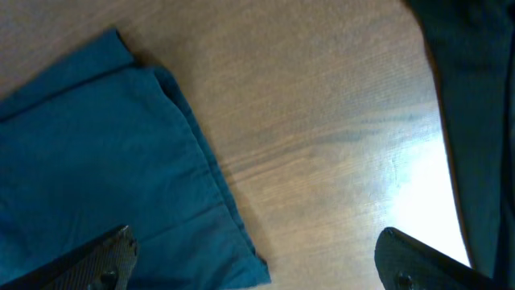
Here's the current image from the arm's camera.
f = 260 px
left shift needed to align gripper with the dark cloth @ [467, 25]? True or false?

False

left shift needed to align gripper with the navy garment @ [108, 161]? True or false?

True

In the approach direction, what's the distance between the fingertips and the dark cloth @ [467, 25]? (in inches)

5.7 inches

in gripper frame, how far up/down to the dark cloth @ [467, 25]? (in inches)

2.8 inches up

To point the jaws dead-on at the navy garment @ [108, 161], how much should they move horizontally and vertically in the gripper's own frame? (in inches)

6.5 inches to the left / 2.6 inches down

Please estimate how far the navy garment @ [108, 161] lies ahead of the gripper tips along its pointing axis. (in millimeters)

182 millimeters

